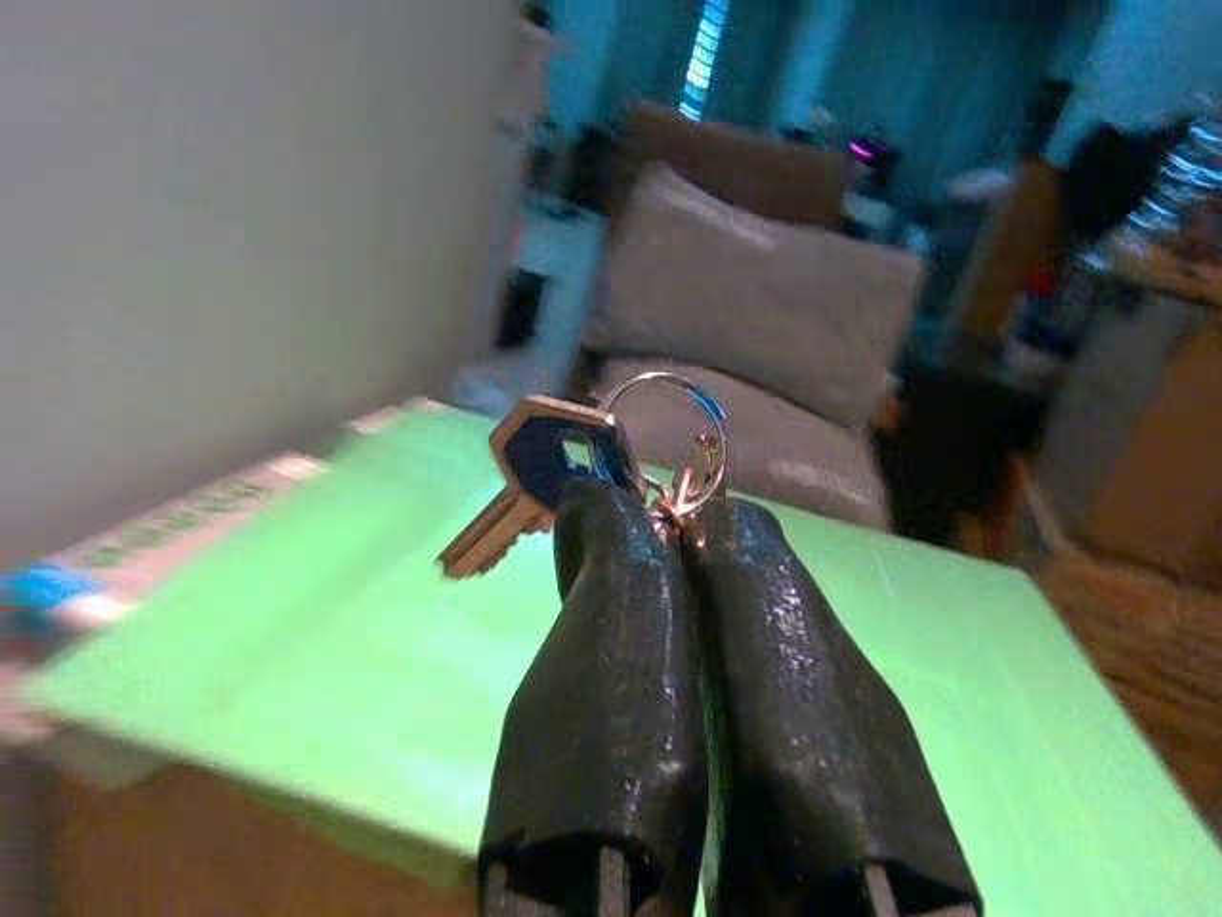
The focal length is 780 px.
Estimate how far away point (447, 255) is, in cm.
81.5
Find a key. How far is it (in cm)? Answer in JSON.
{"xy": [554, 440], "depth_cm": 11.4}
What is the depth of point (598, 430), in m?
0.11
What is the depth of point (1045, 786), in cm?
47.9
